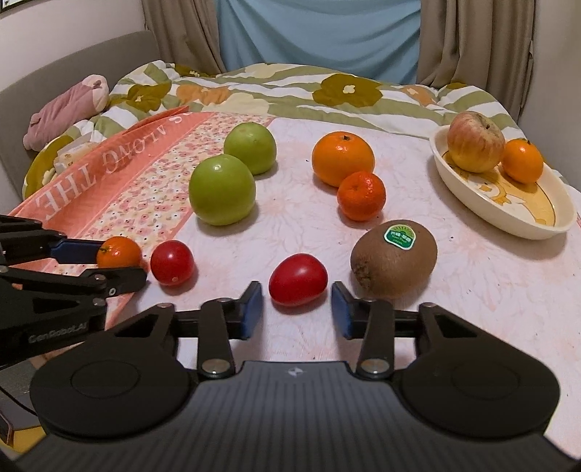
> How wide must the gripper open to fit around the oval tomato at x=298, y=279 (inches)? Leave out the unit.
1.4
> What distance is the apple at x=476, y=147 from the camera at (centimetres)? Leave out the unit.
22.3
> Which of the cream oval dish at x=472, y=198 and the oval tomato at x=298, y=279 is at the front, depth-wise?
oval tomato
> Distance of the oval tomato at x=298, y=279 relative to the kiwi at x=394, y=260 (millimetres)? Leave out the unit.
56
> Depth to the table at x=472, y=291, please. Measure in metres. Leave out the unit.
0.161
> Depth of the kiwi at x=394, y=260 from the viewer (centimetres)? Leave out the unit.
14.3
